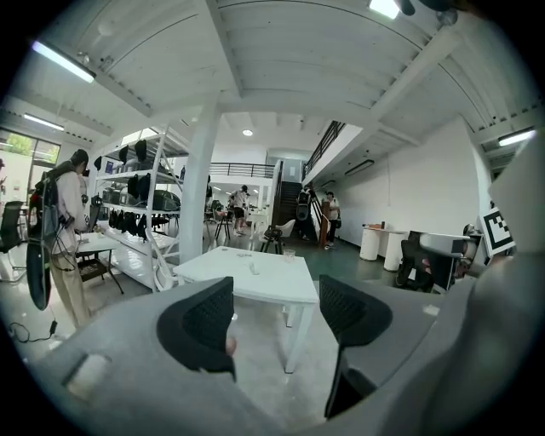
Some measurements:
Prompt: Check which of the spot at pixel (x=222, y=122) and the spot at pixel (x=301, y=325) is farther from the camera.
Response: The spot at pixel (x=222, y=122) is more distant.

Prompt: From where the camera stands, is the spot at pixel (x=266, y=330) or the spot at pixel (x=180, y=276) closer?
Response: The spot at pixel (x=180, y=276), by the look of it.

Prompt: Which of these is closer to the viewer: the spot at pixel (x=349, y=249) or the spot at pixel (x=220, y=272)?
Response: The spot at pixel (x=220, y=272) is closest.

